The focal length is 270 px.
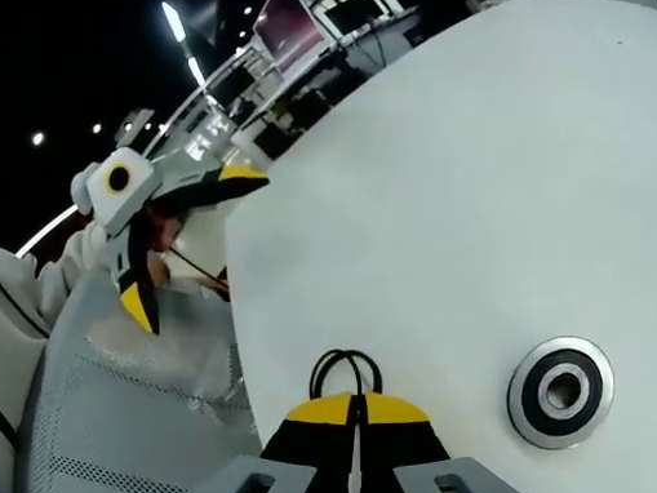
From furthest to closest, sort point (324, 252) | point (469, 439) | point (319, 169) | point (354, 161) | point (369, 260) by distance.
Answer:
point (319, 169) > point (354, 161) > point (324, 252) > point (369, 260) > point (469, 439)

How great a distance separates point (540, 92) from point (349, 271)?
0.802 ft

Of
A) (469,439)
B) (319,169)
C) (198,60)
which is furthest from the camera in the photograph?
(198,60)

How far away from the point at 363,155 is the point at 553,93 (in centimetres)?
21.5

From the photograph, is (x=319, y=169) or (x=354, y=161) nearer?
(x=354, y=161)

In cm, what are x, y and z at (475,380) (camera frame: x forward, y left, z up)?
(9.6, -6.3, -5.8)

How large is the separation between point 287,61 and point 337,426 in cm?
89.0

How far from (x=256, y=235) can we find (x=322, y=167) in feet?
0.41

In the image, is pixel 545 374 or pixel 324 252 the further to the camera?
pixel 324 252

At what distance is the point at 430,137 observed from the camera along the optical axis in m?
0.23

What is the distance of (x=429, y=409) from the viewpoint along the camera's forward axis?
0.10m

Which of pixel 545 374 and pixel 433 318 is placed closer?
pixel 545 374

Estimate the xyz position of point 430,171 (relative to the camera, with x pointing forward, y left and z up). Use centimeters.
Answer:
(20.0, -8.0, 6.1)

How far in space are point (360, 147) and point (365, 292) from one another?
204 mm

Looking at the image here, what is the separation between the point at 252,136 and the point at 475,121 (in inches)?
158.36

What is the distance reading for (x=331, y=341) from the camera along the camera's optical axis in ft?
0.54

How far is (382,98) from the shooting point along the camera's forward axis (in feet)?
1.25

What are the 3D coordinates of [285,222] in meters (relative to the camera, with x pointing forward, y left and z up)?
(0.317, 0.050, 0.028)

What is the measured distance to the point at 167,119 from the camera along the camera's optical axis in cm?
450.2

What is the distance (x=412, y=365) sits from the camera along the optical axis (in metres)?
0.12

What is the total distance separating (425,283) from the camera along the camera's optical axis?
14.5cm

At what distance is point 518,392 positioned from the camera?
2.64 inches

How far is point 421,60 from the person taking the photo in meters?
0.42
